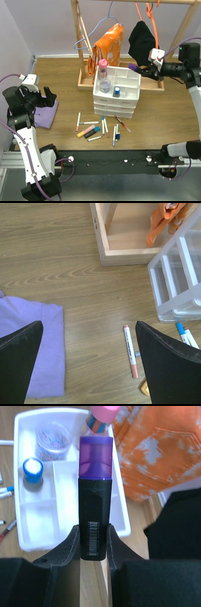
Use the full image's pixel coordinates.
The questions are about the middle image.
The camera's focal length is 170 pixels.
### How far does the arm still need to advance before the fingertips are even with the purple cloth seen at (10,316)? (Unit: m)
0.117 meters

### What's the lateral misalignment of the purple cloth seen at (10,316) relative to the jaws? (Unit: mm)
168 millimeters to the left

